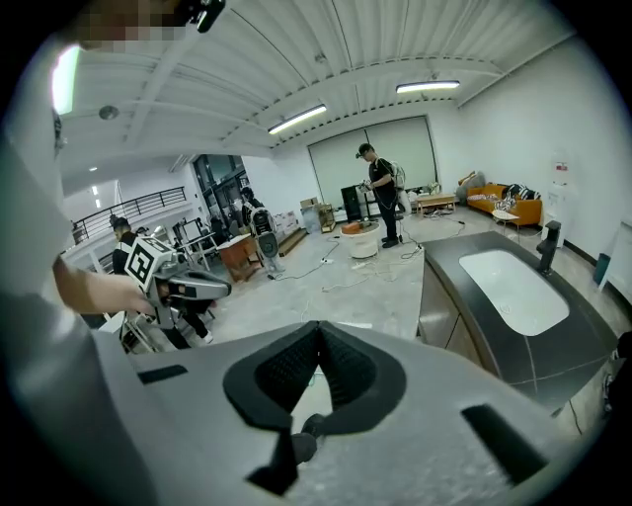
- whats closer to the camera the surface at (425, 207) or the surface at (382, 329)
- the surface at (382, 329)
- The surface at (255, 139) — depth?
- 3.17 m
- The surface at (412, 338) vs the surface at (213, 288): how much deeper into the scene is the first?
- 0.72 m
- I want to know how far the surface at (434, 228) is from the camera.
- 2.47 m
- Say the depth of the surface at (412, 230).
- 2.69 m
